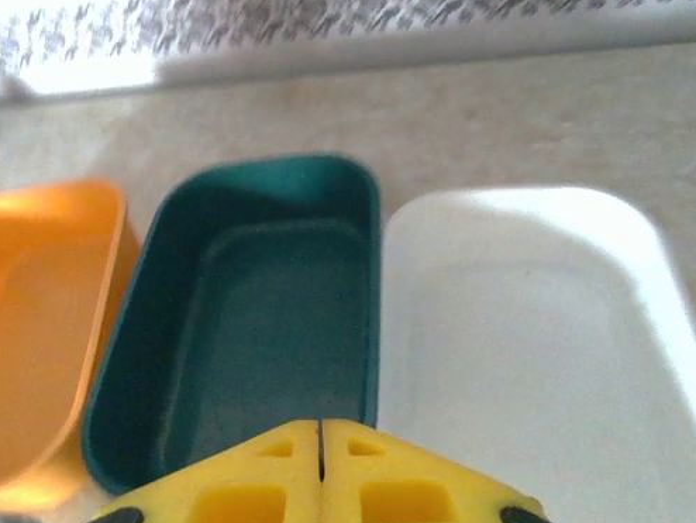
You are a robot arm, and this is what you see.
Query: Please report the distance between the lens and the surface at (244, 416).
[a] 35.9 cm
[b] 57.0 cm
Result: a
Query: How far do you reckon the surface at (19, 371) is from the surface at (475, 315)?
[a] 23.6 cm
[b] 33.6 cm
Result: b
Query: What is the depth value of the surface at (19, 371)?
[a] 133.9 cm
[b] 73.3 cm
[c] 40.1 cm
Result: c
